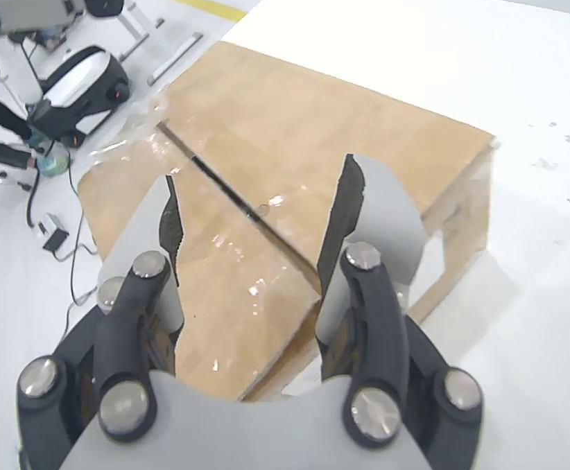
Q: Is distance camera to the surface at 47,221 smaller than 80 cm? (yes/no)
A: no
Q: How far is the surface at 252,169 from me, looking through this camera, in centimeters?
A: roughly 23.8 cm
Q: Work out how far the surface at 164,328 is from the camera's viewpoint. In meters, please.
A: roughly 0.086 m
